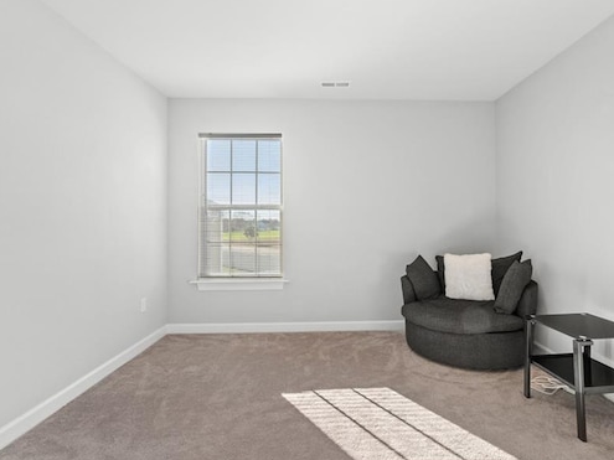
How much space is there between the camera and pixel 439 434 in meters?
2.23

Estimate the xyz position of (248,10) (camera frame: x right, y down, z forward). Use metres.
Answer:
(-0.37, -1.42, 2.58)

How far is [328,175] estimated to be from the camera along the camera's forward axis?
4.42 metres

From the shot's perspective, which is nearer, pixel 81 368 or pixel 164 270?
pixel 81 368

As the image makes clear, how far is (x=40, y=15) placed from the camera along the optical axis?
257 centimetres

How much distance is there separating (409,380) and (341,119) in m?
2.79

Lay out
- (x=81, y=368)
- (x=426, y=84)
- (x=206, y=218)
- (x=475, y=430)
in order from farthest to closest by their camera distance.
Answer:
(x=206, y=218), (x=426, y=84), (x=81, y=368), (x=475, y=430)

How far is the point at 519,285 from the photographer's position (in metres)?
3.14

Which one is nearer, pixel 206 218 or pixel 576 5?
pixel 576 5

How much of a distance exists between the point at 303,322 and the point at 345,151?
1.97m

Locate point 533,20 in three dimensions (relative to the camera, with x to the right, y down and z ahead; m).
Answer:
(1.54, -1.42, 2.53)

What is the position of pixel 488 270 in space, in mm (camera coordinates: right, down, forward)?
(1736, 391, 3664)

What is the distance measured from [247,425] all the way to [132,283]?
1921 mm

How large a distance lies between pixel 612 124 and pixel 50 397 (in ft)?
13.3

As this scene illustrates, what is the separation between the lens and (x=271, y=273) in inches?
178

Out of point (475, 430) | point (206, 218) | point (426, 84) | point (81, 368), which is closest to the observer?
point (475, 430)

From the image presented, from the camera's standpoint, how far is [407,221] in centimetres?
439

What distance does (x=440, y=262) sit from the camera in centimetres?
405

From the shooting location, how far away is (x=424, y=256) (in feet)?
14.4

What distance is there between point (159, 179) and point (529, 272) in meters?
3.66

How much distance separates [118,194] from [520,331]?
140 inches

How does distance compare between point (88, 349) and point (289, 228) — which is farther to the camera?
point (289, 228)

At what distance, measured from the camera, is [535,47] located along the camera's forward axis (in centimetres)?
293
